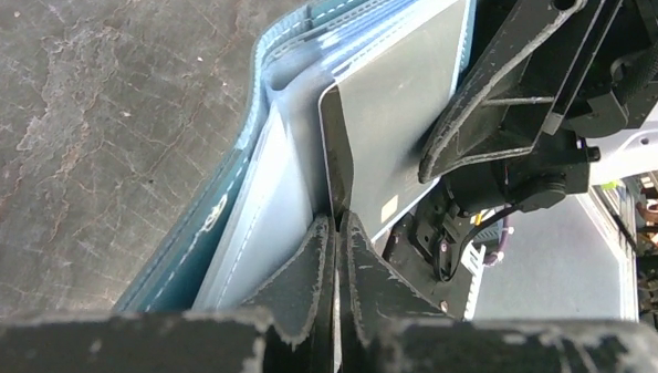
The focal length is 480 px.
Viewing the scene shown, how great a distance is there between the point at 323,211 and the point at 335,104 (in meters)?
0.034

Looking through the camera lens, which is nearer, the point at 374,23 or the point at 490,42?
the point at 374,23

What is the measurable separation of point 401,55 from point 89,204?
209mm

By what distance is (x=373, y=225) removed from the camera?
0.165 meters

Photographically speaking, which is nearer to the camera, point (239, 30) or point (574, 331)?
point (574, 331)

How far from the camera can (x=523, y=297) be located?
56.9 centimetres

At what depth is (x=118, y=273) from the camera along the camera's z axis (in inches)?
10.41

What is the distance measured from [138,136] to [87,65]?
0.162 ft

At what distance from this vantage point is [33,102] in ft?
0.836

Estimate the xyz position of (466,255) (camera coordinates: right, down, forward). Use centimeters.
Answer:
(14.4, 7.1, 50.1)

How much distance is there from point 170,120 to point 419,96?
0.210 m

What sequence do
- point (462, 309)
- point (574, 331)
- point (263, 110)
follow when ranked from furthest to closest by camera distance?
point (462, 309)
point (263, 110)
point (574, 331)

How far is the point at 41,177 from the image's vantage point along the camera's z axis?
24.9 centimetres

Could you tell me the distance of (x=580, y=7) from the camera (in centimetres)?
16.4

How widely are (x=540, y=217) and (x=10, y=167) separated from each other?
0.622 m

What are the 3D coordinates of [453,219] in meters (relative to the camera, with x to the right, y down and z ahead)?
(0.127, 0.033, 0.485)

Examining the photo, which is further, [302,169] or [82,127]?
[82,127]

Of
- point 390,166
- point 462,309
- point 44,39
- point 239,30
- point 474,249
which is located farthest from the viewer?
point 474,249

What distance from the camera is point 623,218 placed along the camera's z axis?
0.930 meters

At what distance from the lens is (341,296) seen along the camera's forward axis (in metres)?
0.087

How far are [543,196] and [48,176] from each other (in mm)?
369

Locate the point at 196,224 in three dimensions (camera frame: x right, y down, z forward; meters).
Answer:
(-0.028, 0.008, 0.103)

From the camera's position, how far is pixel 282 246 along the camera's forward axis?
0.406 feet
